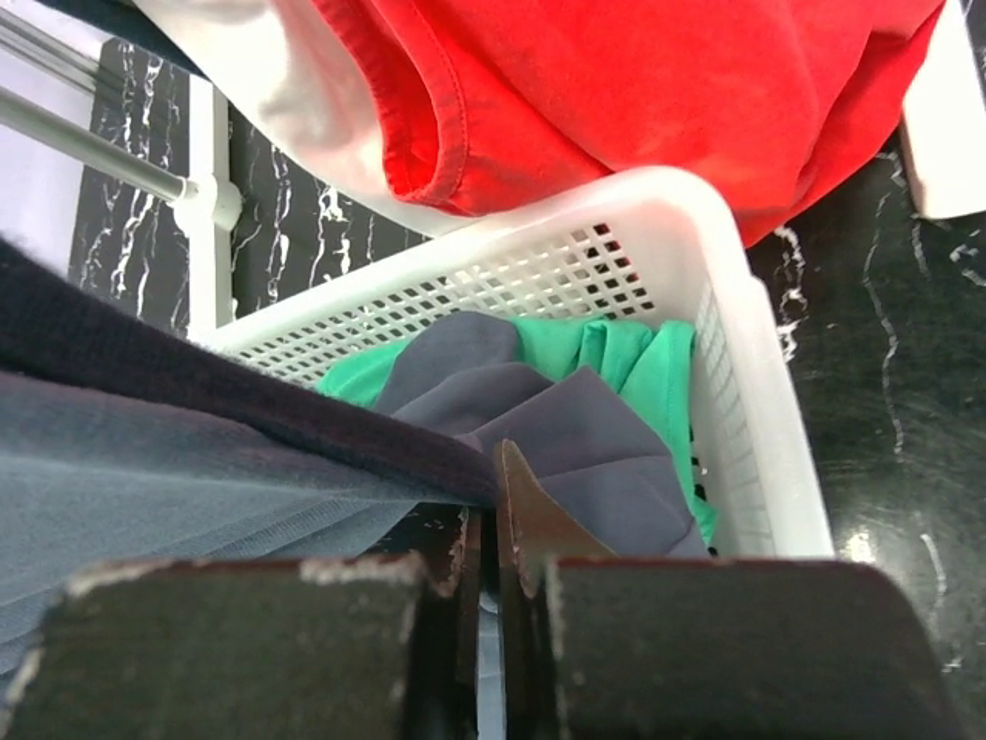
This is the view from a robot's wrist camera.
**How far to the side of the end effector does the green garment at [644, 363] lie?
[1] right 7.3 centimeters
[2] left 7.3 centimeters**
1

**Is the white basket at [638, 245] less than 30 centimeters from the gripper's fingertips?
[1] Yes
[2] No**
1

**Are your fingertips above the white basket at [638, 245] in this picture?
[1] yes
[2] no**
2

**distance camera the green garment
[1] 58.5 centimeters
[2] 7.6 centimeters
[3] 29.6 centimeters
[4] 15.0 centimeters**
3

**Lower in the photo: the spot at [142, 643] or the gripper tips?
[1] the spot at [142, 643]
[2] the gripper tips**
1

